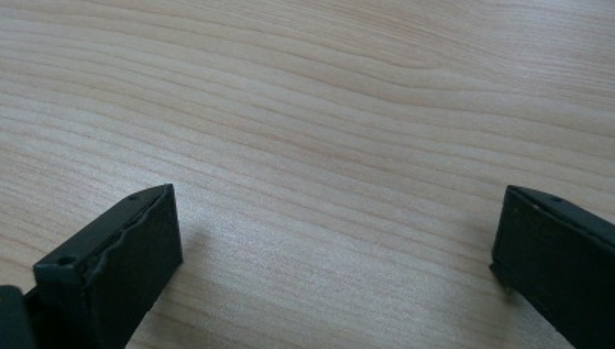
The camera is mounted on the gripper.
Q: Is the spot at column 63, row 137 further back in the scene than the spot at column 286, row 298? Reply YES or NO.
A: YES
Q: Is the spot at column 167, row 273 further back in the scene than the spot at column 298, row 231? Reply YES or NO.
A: NO
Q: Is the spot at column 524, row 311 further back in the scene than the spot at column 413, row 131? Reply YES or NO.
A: NO
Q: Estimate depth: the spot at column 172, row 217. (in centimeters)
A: Around 8.1 centimetres
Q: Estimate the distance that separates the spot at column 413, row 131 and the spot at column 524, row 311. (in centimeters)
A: Around 6.4 centimetres
